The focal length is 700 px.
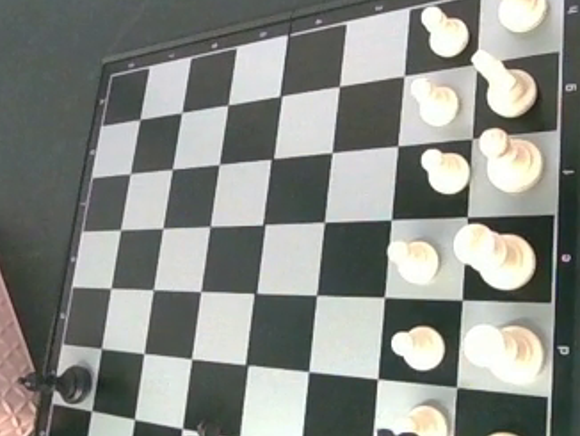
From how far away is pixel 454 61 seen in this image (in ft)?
0.93

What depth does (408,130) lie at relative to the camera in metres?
0.29

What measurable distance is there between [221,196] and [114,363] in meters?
0.10

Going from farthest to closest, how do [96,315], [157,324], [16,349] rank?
1. [16,349]
2. [96,315]
3. [157,324]

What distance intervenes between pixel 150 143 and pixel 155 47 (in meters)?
0.06

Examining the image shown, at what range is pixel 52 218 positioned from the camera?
1.425ft

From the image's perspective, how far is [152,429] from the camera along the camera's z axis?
12.75 inches

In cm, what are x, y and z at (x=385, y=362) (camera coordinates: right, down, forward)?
(3.6, 5.5, 26.6)

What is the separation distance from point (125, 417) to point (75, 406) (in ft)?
0.12

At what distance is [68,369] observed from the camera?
14.08 inches

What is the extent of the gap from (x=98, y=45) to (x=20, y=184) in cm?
10.6

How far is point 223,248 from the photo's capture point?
0.33 meters

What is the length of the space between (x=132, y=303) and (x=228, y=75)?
4.94 inches

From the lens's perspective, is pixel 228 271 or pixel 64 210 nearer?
pixel 228 271

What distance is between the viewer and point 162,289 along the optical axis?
342 mm

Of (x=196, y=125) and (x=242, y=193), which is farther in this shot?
(x=196, y=125)

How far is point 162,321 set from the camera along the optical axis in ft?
1.10

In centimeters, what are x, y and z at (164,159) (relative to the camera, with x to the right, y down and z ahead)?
(-6.6, -3.1, 36.6)

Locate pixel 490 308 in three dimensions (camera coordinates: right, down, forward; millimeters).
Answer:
(71, 32, 249)

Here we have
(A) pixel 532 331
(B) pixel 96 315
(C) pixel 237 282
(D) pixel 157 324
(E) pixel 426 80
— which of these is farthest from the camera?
(B) pixel 96 315

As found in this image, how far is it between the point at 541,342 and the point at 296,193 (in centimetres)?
12.4

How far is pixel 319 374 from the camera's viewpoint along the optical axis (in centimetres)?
28.1

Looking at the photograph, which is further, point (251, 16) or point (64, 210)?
point (64, 210)
